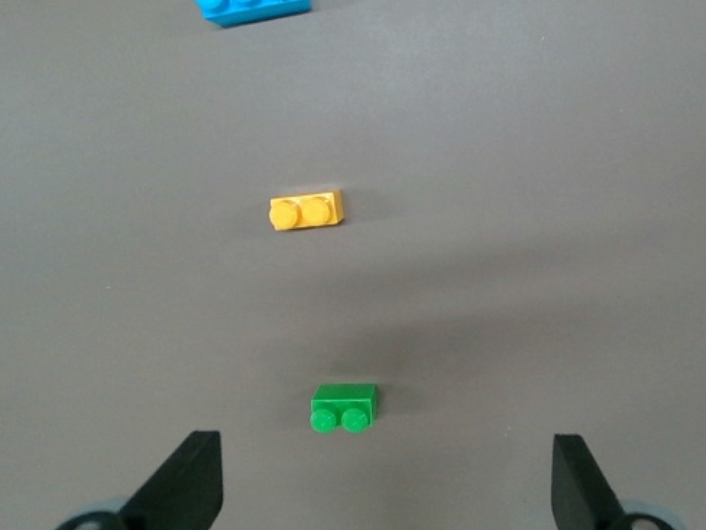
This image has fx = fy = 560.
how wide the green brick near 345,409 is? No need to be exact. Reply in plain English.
From the image, the width of the green brick near 345,409 is estimated at 2 inches.
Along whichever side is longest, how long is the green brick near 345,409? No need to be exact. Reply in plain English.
Judging from the image, the green brick near 345,409 is about 3 inches long.
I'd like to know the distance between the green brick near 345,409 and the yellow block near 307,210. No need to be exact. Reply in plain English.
The green brick near 345,409 and the yellow block near 307,210 sit about 8 inches from each other.
